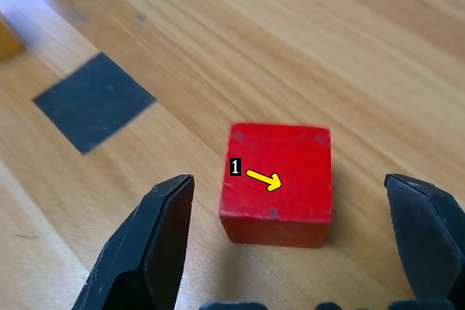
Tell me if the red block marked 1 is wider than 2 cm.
Yes.
